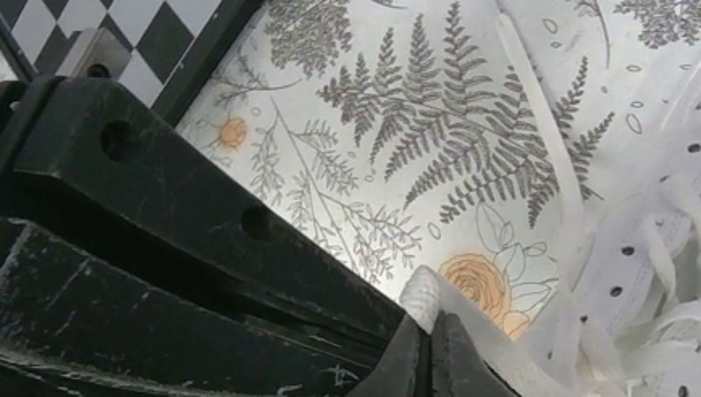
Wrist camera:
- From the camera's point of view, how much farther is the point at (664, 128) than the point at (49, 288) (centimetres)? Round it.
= 11
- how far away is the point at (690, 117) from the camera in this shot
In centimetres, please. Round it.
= 21
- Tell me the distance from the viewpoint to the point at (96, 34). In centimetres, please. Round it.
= 15
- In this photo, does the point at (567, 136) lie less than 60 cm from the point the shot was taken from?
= Yes
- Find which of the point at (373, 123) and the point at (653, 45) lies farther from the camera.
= point at (373, 123)
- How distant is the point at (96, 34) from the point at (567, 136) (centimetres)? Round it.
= 21
